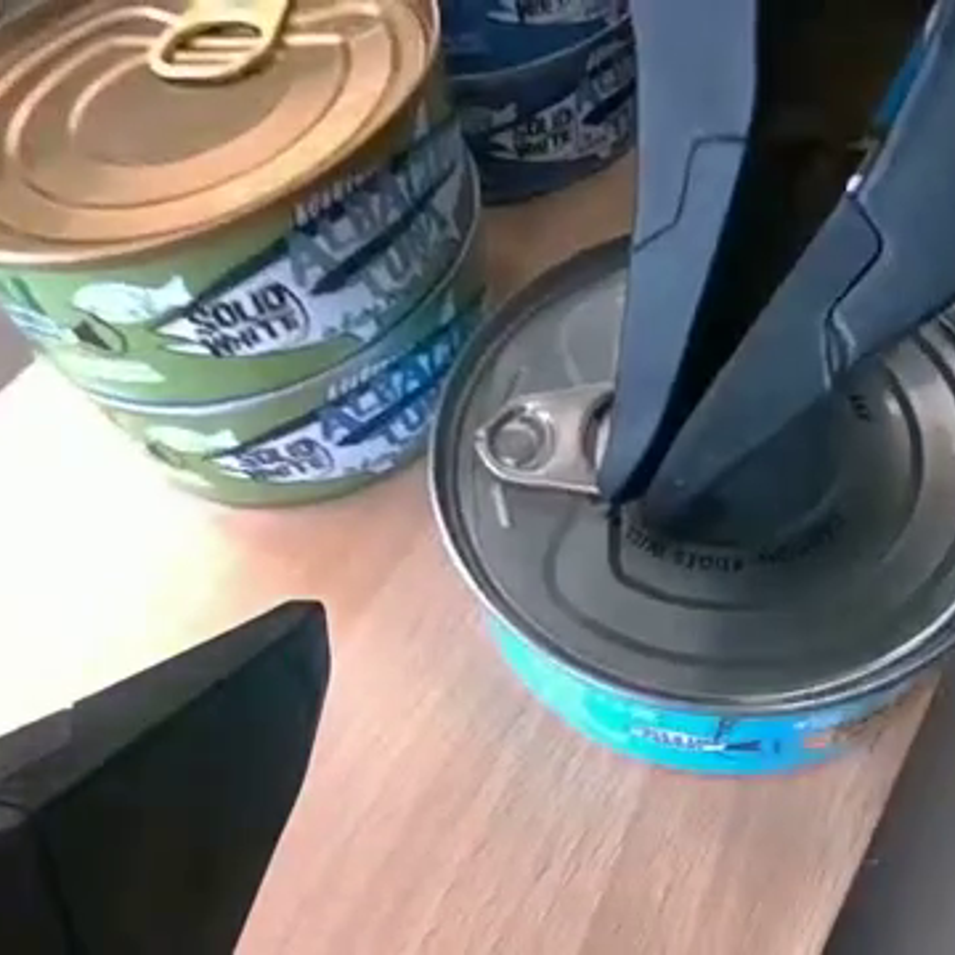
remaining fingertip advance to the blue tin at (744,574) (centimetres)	0.7
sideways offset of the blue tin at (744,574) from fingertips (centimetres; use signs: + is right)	+1.2
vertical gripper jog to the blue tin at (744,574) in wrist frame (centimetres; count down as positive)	-0.6
